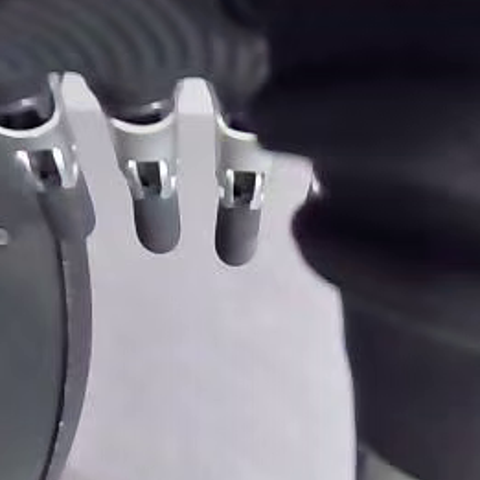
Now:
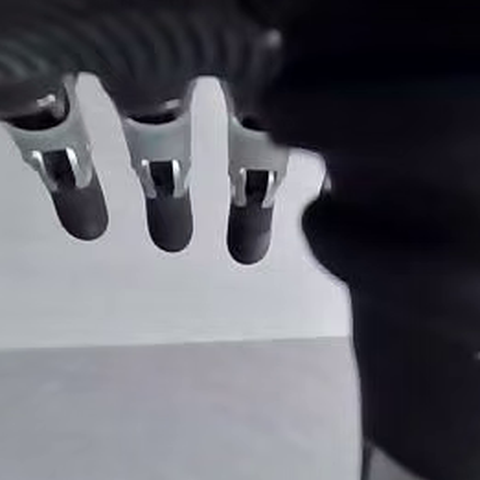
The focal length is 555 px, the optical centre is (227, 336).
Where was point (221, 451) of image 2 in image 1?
hidden
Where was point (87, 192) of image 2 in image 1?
on the gripper
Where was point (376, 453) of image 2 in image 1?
on the gripper
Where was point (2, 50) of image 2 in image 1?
on the gripper
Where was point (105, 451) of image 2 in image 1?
hidden
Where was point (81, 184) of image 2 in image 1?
on the gripper
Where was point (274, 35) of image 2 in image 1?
on the gripper
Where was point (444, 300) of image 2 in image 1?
on the gripper
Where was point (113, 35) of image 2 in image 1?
on the gripper
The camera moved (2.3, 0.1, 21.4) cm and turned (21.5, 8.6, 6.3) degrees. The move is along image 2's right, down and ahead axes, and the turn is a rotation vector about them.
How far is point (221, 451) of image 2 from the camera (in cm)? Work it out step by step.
In image 1: hidden, so can't triangulate
Estimated depth ~ 80.6 cm
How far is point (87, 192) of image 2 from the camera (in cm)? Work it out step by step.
In image 1: it moves with the camera, so can't triangulate
Estimated depth ~ 17.5 cm
